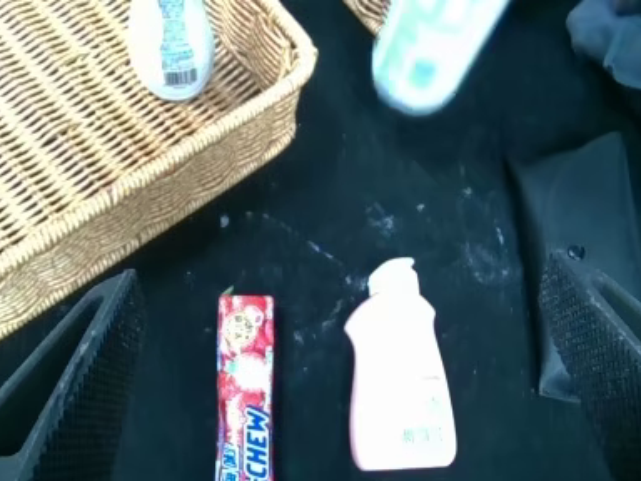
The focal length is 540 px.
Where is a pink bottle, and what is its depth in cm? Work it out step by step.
Pixel: (403, 435)
Edges: (394, 259), (405, 468)
Size in pixels = sqrt((405 - 394)^2 + (468 - 259)^2) = 209 px
True size ≈ 11.5 cm
Depth = focal length * true size / size in pixels = 540 * 11.5 / 209 = 29.7 cm
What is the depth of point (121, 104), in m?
0.331
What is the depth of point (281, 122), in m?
0.309
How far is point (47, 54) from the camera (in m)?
0.333
